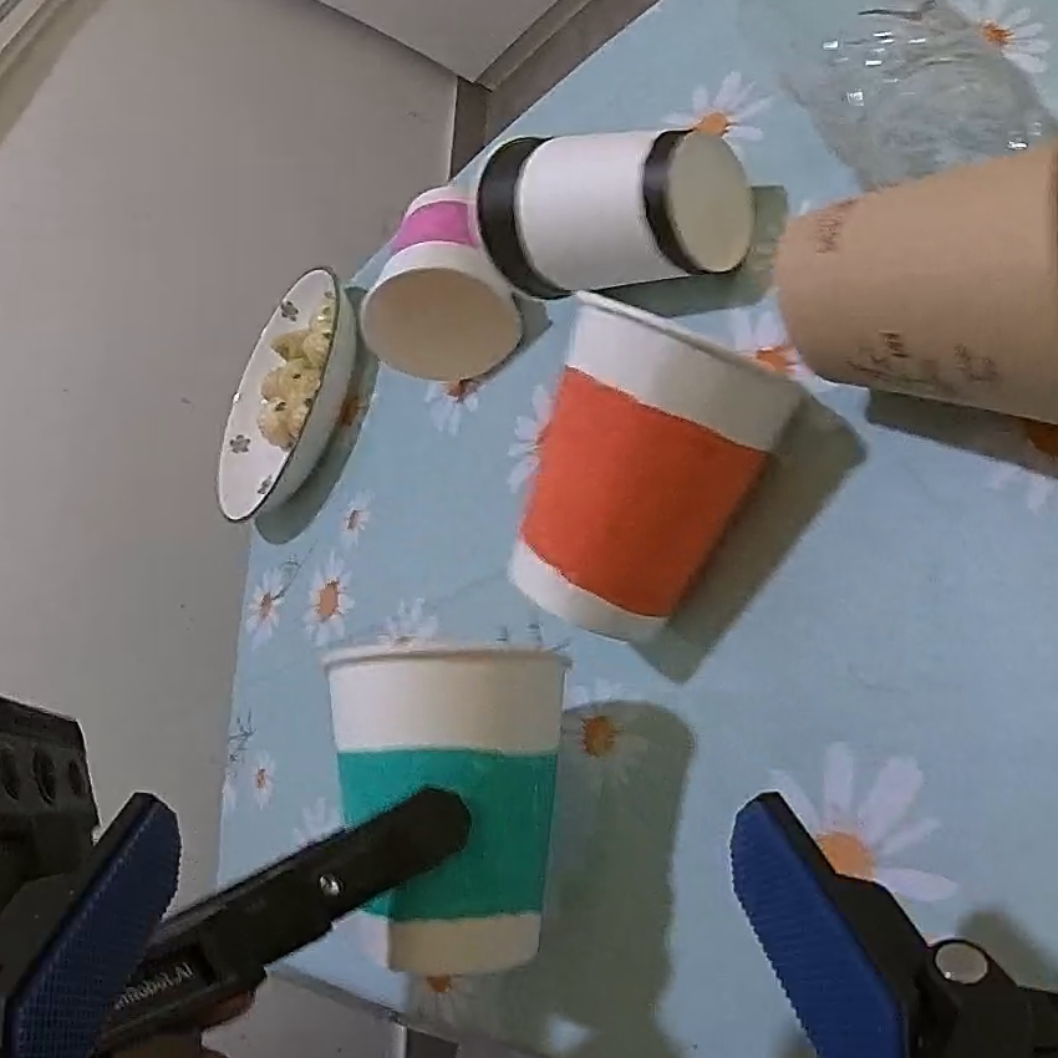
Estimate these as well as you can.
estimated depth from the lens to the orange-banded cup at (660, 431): 19.4 cm
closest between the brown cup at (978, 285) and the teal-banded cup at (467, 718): The brown cup
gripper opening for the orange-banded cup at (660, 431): 6.0 cm
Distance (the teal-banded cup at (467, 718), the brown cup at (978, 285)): 16.3 cm
